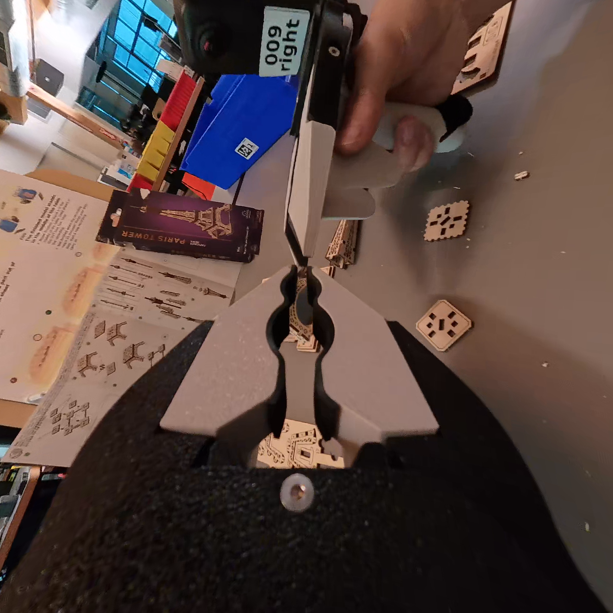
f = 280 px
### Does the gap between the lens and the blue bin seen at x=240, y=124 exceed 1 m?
no

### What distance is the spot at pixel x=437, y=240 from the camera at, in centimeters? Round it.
It's roughly 20 cm from the lens.

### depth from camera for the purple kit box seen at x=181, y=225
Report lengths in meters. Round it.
0.40 m, roughly.

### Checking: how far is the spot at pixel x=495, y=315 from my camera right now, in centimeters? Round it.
I'd estimate 16 cm.

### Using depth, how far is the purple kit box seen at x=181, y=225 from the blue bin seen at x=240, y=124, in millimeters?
Estimated: 218 mm.

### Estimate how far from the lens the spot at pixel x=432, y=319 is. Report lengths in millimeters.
Looks like 184 mm.

